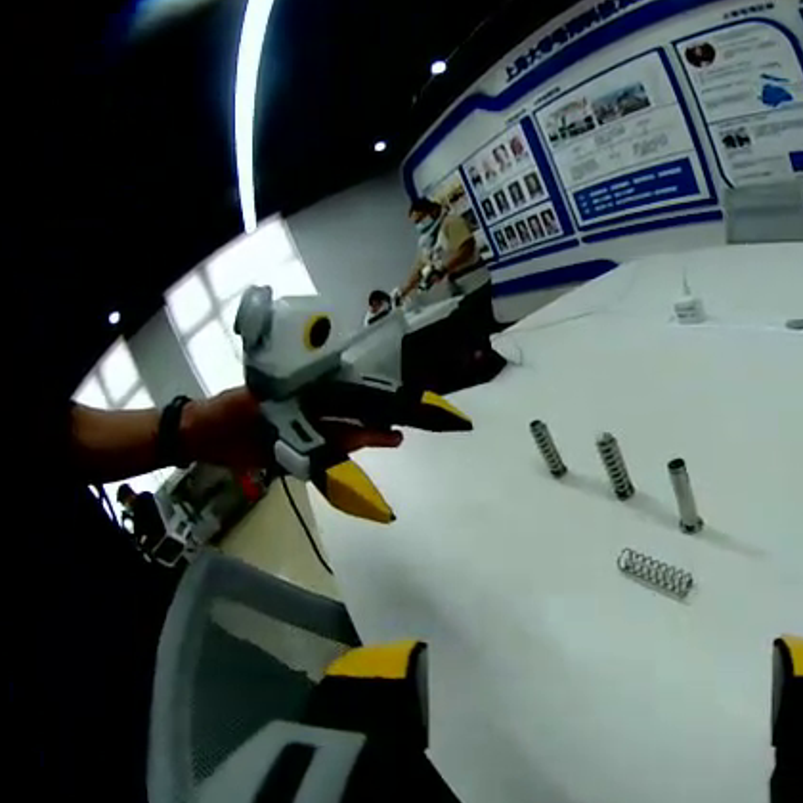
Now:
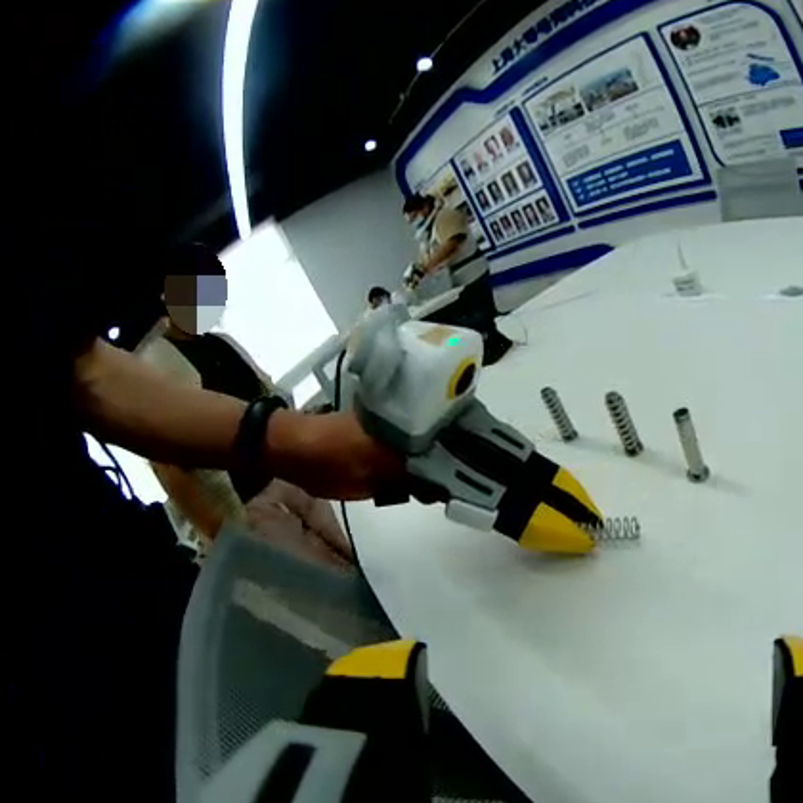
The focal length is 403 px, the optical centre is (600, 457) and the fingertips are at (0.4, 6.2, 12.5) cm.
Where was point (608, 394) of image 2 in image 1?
[601, 436]
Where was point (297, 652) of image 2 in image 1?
[276, 674]
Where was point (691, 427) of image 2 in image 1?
[686, 478]
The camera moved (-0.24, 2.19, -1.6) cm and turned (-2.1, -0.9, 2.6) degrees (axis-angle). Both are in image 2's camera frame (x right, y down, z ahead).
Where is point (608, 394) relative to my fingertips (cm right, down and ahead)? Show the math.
Match in image 1: (601, 436)
Lens distortion: small
Corrected for the turn = (601, 436) rotated by (2.1, 0.9, -2.6) degrees = (606, 421)
Disparity in y = 421 - 394 = 27 px
Pixels from centre = 421 - 457 = -36 px
Depth = (focal length * move down - pixels from centre * move ahead) / disparity = (403 * 2.19 - (-36) * (-1.6)) / 27 = (882.57 - 57.6) / 27 = 824.97 / 27 = 30.6 cm
Right of the camera = (x - centre x) * depth / focal length = (608 - 600) * 30.6 / 403 = 0.6 cm
Down from the camera = (y - centre y) * depth / focal length = (394 - 457) * 30.6 / 403 = -4.8 cm
Offset = (right, down, depth) - fingertips = (0.6, -4.8, 30.6) - (0.4, 6.2, 12.5) = (0.2, -11.0, 18.1) cm
Would the fingertips close on that exact spot? no
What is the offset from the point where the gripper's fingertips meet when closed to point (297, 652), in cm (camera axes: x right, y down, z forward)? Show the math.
Match in image 1: (276, 674)
Lens distortion: too large to triangulate
Depth: about 21.6 cm
Right of the camera: about -23.3 cm
Down from the camera: about 15.0 cm
Offset = (right, down, depth) - fingertips = (-23.3, 15.0, 21.6) - (0.4, 6.2, 12.5) = (-23.7, 8.8, 9.1) cm
Would the fingertips close on that exact spot? no
